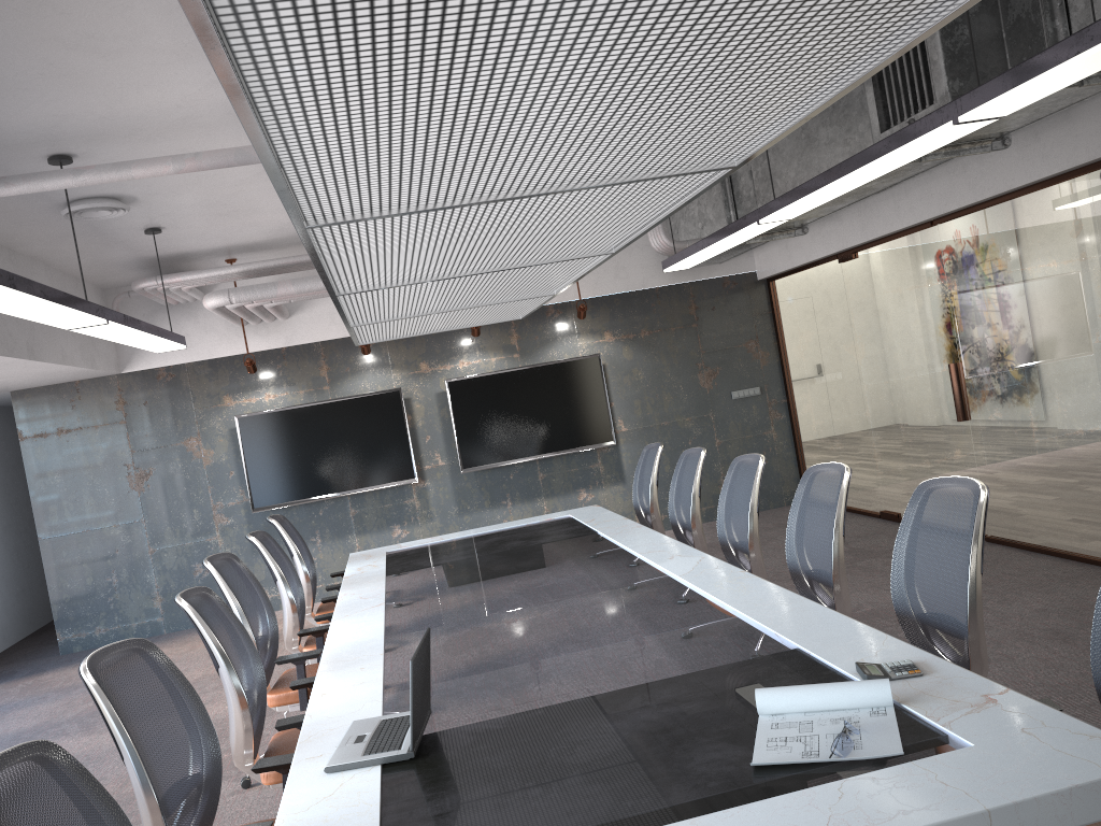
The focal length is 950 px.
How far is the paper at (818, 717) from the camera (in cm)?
239.5
